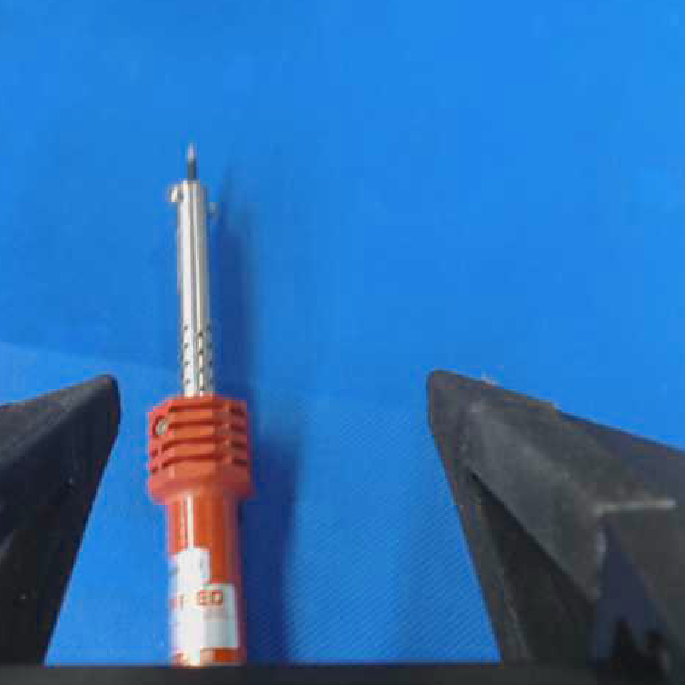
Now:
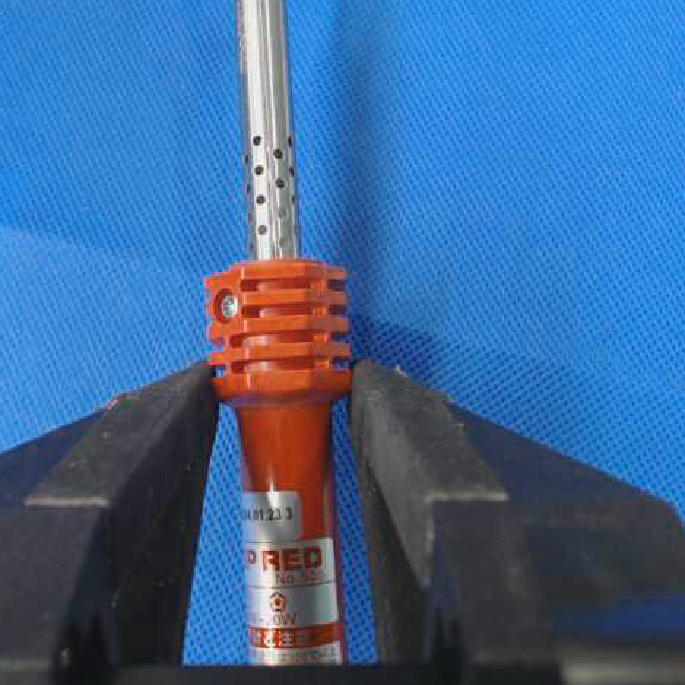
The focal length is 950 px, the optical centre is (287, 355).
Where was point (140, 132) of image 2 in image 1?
[118, 282]
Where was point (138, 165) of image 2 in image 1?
[115, 304]
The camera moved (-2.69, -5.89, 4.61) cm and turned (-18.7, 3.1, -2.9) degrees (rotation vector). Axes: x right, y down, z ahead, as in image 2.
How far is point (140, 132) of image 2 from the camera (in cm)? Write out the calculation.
Same point in image 1: (118, 282)
Lens distortion: small
Corrected for the turn = (118, 282) rotated by (18.7, -3.1, 2.9) degrees = (60, -64)
Parallax in y = -64 - 132 = -196 px
Pixels from centre = -64 - 355 = -419 px
Depth = (focal length * move down - pixels from centre * move ahead) / parallax = (950 * (-5.89) - (-419) * 4.61) / (-196) = (-5595.5 - (-1931.59)) / (-196) = -3663.91 / (-196) = 18.7 cm
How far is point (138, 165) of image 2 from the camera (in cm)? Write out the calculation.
Same point in image 1: (115, 304)
Lens distortion: small
Corrected for the turn = (115, 304) rotated by (18.7, -3.1, 2.9) degrees = (57, -38)
Parallax in y = -38 - 165 = -203 px
Pixels from centre = -38 - 355 = -393 px
Depth = (focal length * move down - pixels from centre * move ahead) / parallax = (950 * (-5.89) - (-393) * 4.61) / (-203) = (-5595.5 - (-1811.73)) / (-203) = -3783.77 / (-203) = 18.6 cm
